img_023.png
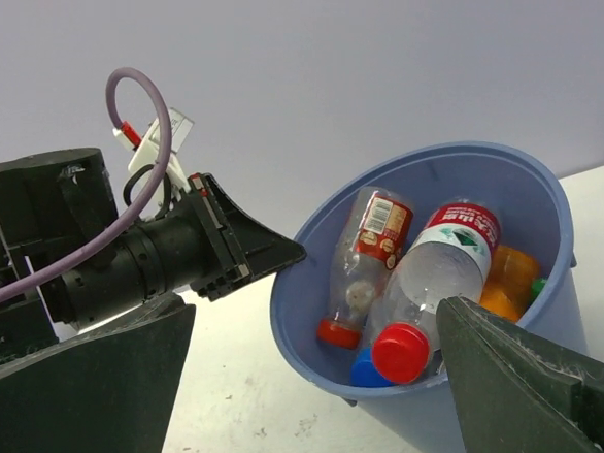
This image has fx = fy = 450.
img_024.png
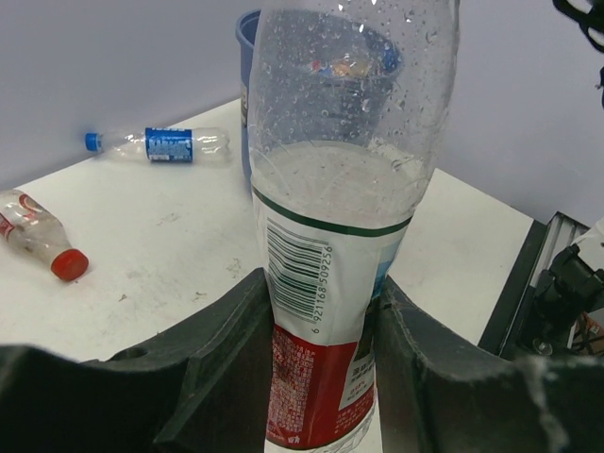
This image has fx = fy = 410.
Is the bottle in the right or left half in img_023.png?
Right.
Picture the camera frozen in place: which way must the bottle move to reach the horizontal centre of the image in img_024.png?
Right.
